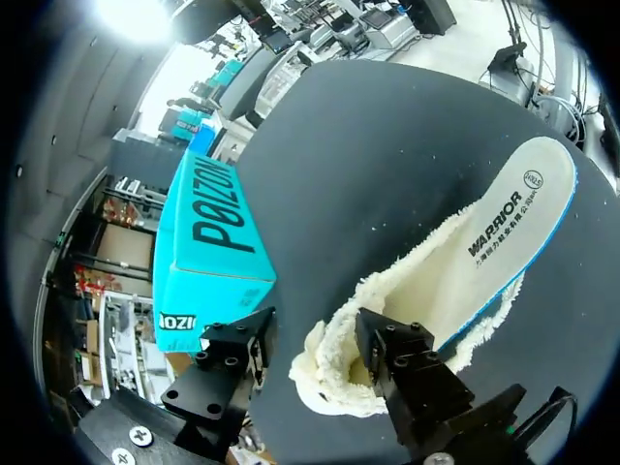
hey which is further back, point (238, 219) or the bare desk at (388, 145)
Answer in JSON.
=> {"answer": "point (238, 219)"}
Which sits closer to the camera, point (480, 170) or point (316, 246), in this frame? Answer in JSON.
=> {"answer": "point (480, 170)"}
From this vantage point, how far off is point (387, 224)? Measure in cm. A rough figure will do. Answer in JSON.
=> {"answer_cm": 21}
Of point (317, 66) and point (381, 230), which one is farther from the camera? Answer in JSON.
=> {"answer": "point (317, 66)"}
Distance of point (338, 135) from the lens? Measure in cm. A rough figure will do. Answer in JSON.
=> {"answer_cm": 29}
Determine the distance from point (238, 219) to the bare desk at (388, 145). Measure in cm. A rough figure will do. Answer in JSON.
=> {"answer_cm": 27}
